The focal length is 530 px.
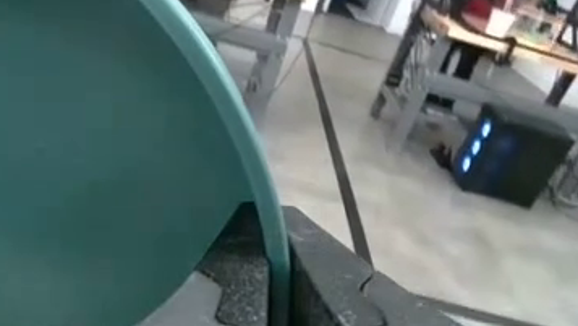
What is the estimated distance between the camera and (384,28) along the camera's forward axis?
19.448 feet

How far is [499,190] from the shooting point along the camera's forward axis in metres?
3.216

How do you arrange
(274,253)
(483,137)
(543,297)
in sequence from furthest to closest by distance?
(483,137), (543,297), (274,253)

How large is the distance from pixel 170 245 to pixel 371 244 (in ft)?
7.485

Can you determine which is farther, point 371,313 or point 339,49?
point 339,49

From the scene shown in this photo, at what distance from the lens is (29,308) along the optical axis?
0.128 m

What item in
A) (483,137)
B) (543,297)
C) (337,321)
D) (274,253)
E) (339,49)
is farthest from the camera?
(339,49)

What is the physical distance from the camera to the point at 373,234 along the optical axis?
2.417 m

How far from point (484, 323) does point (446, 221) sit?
71.0cm

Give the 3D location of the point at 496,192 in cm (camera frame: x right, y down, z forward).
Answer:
(119.7, 16.5, 322.0)

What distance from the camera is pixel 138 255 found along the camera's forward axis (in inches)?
4.85

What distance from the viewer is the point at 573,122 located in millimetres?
3338

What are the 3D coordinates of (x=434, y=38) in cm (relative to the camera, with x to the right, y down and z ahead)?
(83.1, -72.6, 309.7)

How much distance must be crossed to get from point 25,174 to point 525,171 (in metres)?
3.347

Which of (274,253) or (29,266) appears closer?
(274,253)

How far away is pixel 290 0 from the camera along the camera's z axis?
278.5 cm

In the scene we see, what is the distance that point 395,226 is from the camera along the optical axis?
255.8 cm

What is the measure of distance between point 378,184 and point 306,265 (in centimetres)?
282.6

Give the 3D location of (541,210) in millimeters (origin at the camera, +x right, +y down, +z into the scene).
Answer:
(1486, 273, 3308)

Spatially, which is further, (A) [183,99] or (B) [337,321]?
(A) [183,99]

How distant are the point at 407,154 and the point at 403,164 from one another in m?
0.164

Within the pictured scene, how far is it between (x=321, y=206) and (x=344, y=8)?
3.979 metres

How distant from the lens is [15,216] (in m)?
0.125
